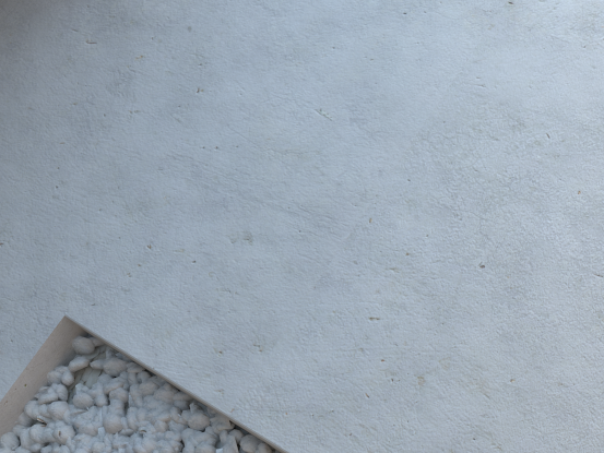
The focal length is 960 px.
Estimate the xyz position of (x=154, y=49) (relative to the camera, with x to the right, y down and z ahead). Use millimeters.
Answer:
(-321, -387, 2208)

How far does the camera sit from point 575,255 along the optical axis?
1716mm

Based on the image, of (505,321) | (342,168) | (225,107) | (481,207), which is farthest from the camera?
(225,107)

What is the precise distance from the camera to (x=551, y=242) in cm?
174

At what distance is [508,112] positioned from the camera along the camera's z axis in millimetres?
1890

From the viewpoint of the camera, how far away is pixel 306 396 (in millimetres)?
1735

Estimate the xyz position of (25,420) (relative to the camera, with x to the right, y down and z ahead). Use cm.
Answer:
(-55, 39, 197)

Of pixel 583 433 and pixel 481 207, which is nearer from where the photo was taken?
pixel 583 433

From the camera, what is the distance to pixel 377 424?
1674 millimetres

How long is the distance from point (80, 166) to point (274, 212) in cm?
46

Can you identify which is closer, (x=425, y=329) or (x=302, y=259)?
(x=425, y=329)

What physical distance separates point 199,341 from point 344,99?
1.90 ft

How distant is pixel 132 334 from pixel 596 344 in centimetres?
88

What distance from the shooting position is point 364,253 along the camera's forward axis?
1835mm

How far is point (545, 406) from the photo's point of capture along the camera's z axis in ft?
5.27

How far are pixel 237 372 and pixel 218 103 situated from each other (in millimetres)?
611

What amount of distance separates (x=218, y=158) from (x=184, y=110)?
155 mm

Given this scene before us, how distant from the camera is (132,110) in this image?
7.03 ft

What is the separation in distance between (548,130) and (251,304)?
662 millimetres

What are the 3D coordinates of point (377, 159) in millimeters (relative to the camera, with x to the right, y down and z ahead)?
(150, -131, 1923)

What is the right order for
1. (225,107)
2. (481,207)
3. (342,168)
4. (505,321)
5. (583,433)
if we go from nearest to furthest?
(583,433) < (505,321) < (481,207) < (342,168) < (225,107)

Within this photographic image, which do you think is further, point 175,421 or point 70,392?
point 70,392

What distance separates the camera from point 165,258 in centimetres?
195
